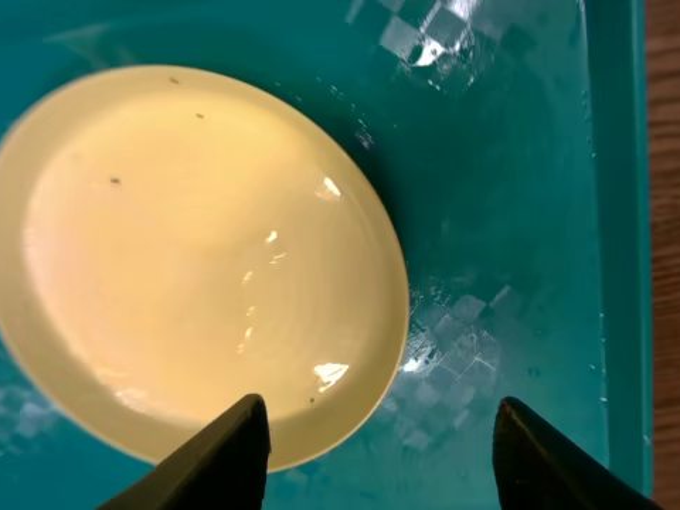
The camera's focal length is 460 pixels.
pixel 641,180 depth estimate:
16.5 cm
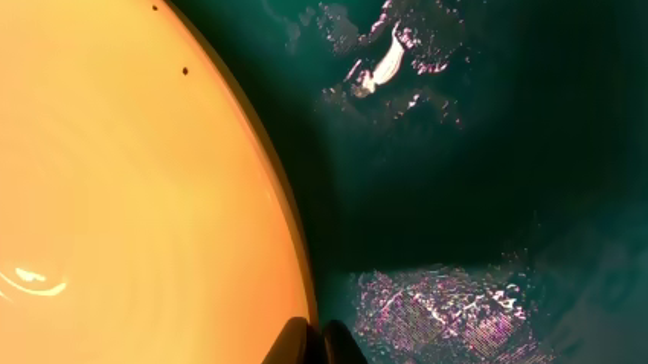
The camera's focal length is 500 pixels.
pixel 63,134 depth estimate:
11.4 cm
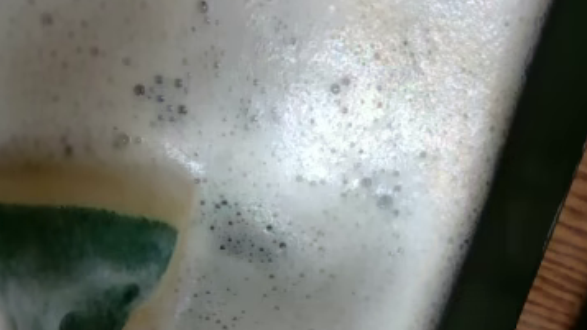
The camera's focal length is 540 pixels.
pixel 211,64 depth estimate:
13.8 cm
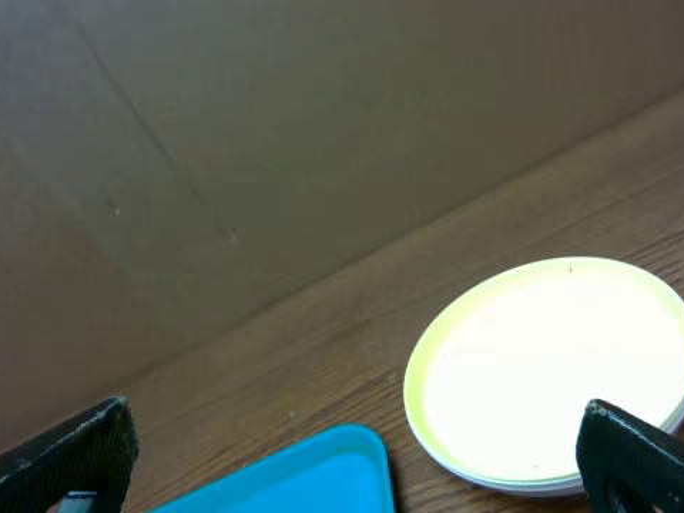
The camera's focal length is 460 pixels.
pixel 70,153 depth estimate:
55.8 cm
